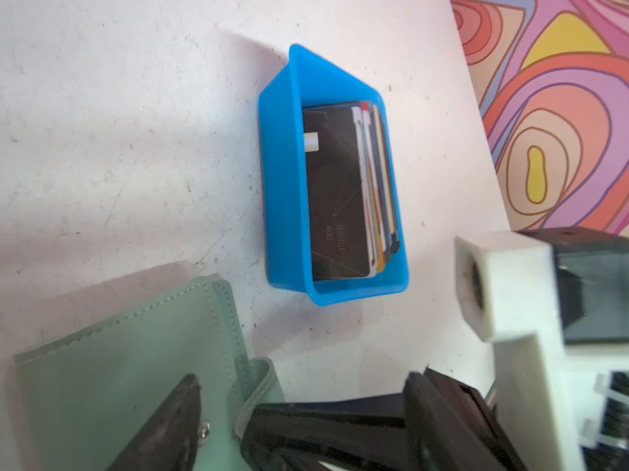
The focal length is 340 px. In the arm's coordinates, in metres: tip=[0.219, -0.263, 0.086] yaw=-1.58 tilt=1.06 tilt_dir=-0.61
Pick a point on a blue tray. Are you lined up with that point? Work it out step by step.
Blue tray: pixel (277, 178)
Spot straight below the gripper: (175, 376)
Gap right in the image ≈ 0.037 m
Gap up in the image ≈ 0.090 m
Image right, in the arm's axes = (cos(yaw), sin(yaw)) = (cos(-1.58), sin(-1.58)) = (-0.009, -1.000)
Image up, in the arm's axes = (-sin(yaw), cos(yaw)) = (1.000, -0.009)
Move = gap right · image right + gap up · image up = 0.037 · (-0.009, -1.000) + 0.090 · (1.000, -0.009) = (0.090, -0.038) m
Target = tip + move = (0.219, -0.263) + (0.090, -0.038) = (0.309, -0.301) m
Length of the move = √(0.090² + (-0.038)²) = 0.098 m
Lined up (within 0.02 m)? 0.098 ≥ 0.02, so no
